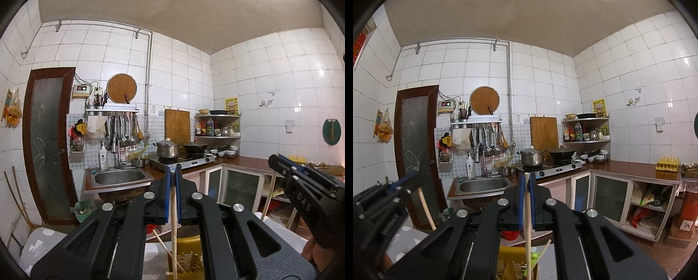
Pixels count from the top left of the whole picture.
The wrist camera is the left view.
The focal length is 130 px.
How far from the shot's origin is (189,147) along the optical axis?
154.7 centimetres

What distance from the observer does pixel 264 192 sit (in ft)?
3.69

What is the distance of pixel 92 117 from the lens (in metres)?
1.10

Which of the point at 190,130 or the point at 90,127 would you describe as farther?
the point at 190,130

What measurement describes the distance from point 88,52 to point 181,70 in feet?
4.52

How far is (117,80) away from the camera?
1340 millimetres

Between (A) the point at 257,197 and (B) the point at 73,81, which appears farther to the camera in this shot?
(A) the point at 257,197

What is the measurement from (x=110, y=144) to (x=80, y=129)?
384 millimetres

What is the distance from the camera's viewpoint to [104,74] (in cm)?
125.7

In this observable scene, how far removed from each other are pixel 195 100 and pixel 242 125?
863 mm

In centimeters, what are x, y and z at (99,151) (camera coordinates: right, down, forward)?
(-78.5, 15.0, 127.6)

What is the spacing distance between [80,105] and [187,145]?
129.2 cm

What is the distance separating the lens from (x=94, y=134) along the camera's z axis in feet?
3.68

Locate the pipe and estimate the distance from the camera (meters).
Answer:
[148, 85], 1.572 meters

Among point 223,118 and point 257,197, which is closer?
point 257,197

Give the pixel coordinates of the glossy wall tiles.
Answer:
(321, 73)

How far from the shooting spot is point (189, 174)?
1240mm

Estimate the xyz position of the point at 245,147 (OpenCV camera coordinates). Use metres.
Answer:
(1.136, 0.160, 1.846)

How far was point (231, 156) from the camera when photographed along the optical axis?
5.816ft
